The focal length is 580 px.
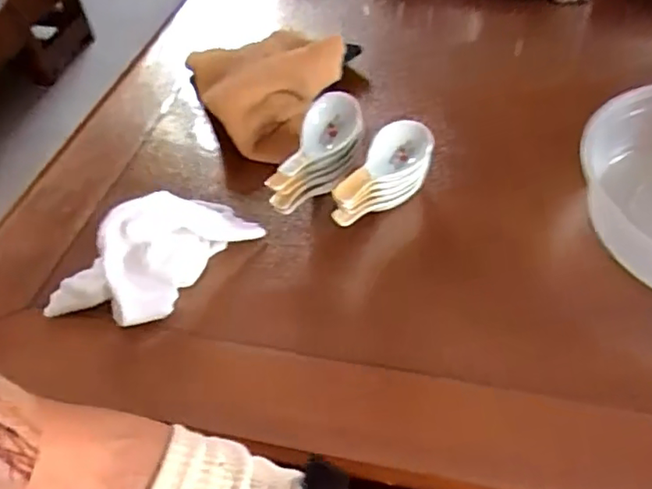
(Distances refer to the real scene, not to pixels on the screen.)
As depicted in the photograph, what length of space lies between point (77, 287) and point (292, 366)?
0.573ft

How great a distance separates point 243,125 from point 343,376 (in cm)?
24.8

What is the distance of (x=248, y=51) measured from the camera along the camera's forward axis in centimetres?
64.1

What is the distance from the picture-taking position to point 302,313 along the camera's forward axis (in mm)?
434

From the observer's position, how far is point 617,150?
0.521 m

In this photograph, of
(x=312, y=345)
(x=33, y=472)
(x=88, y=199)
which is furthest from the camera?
(x=88, y=199)

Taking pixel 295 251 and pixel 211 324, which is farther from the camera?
pixel 295 251

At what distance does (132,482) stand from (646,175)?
18.32 inches

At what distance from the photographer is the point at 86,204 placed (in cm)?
51.0

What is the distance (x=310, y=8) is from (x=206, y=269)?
1.552ft

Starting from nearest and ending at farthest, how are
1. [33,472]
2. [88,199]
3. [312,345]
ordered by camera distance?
[33,472], [312,345], [88,199]

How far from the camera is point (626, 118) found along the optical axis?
505 millimetres

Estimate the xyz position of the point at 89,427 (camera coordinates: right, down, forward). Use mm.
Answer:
(-112, 87, 285)

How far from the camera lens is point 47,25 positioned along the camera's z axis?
5.255 ft

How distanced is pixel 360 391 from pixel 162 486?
156mm

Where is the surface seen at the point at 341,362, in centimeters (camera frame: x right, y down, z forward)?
(1.1, 8.4, 41.1)

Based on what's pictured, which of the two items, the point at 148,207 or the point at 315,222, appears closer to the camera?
the point at 148,207

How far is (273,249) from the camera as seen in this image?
484 millimetres

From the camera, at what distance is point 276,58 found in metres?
0.577

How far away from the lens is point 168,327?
445 millimetres

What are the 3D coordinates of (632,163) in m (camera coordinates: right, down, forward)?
(0.286, -0.076, 0.516)

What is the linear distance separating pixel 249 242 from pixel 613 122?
0.341 metres
